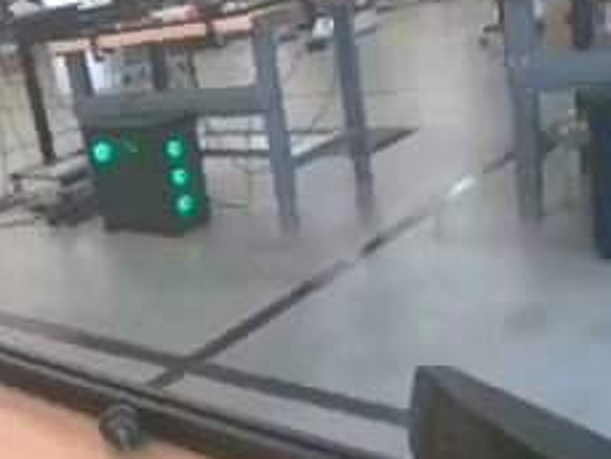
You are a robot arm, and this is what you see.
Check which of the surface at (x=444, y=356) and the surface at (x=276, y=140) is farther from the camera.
Comparing the surface at (x=276, y=140) and the surface at (x=444, y=356), the more distant object is the surface at (x=276, y=140).
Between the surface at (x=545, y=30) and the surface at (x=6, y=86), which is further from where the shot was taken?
In this photo, of the surface at (x=6, y=86) and the surface at (x=545, y=30), the more distant one is the surface at (x=6, y=86).
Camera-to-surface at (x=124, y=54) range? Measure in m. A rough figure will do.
Measured from the camera, the surface at (x=124, y=54) is 3.2 m away.
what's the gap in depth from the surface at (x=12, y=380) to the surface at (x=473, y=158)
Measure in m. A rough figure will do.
The surface at (x=473, y=158) sits deeper in the scene than the surface at (x=12, y=380), by 3.0 m.
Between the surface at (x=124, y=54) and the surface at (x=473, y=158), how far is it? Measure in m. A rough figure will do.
The surface at (x=473, y=158) and the surface at (x=124, y=54) sit about 1.4 m from each other.
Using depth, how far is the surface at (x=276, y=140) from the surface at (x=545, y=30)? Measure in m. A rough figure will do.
Going straight from the surface at (x=276, y=140) to the surface at (x=545, y=30) covers 0.9 m.
